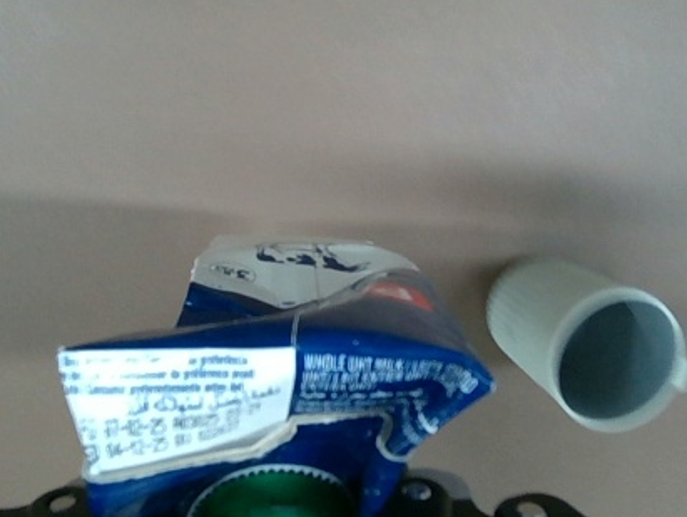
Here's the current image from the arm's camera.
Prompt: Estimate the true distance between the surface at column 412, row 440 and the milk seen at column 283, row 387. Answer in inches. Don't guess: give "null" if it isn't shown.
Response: 1.0

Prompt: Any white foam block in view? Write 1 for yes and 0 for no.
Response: 0

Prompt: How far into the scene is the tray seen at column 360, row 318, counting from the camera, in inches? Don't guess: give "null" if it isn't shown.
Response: null

